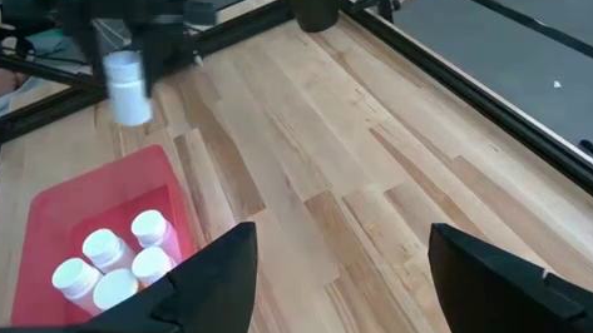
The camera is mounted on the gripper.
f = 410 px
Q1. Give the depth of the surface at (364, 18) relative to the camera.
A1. Somewhere near 78.3 cm.

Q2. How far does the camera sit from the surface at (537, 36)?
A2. Maybe 198.4 cm.

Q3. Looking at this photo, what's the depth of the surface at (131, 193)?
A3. Somewhere near 59.4 cm.

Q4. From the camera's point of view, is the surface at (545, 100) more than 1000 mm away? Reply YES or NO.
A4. YES

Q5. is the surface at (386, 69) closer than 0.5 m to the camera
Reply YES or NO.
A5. NO

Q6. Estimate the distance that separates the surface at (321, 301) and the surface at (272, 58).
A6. About 50.8 cm, straight-line.

